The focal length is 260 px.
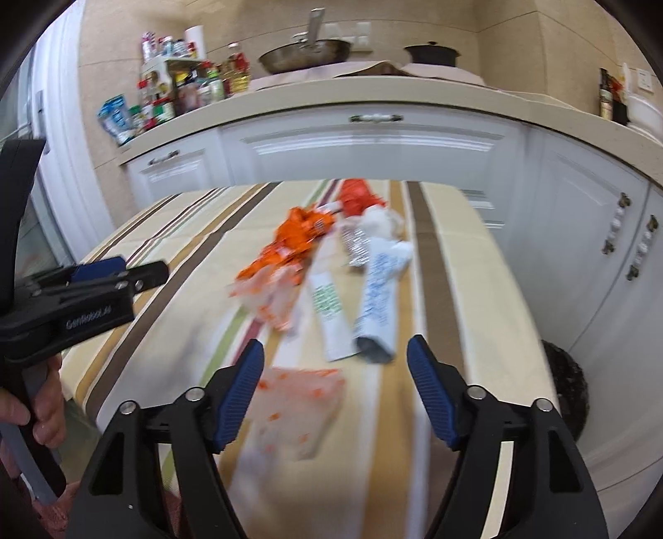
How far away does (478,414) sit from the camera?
62 mm

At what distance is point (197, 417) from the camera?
0.205ft

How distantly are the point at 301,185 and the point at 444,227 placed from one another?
292mm

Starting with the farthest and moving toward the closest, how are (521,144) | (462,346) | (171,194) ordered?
1. (171,194)
2. (521,144)
3. (462,346)

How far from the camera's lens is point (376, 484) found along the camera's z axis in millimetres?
101

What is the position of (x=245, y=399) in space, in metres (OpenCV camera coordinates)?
(-0.034, 0.046, 0.086)

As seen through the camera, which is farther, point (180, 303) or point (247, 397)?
point (180, 303)

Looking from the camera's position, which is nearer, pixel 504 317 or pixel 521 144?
pixel 504 317

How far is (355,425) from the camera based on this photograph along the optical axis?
13.2 centimetres

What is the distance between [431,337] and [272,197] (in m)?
0.375

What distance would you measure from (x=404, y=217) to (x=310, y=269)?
15.5cm

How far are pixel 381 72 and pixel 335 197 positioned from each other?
16.05 inches

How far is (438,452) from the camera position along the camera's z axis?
11.0cm

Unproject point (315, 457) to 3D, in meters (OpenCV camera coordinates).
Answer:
(-0.011, 0.101, 0.117)

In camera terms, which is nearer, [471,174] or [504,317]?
[504,317]

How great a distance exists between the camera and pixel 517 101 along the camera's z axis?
0.376 m

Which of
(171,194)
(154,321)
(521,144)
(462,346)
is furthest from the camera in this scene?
(171,194)

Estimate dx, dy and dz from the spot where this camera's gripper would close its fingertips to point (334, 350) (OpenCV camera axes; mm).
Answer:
(-1, 13, 45)

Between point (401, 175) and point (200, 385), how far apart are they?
0.594 m

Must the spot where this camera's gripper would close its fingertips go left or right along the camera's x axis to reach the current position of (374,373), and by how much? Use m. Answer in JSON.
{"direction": "right", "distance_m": 0.025}

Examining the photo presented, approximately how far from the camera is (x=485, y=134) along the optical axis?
0.469 m

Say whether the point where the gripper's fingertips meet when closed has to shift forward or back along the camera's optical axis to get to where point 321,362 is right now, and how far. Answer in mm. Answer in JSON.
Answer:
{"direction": "forward", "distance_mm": 40}

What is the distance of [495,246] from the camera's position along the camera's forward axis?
263 millimetres

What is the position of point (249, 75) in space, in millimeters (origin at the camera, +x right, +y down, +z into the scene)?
(-311, -738, 668)

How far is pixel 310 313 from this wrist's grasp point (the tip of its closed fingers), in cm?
8.1

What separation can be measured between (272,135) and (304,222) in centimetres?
39.7

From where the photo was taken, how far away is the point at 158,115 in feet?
1.669
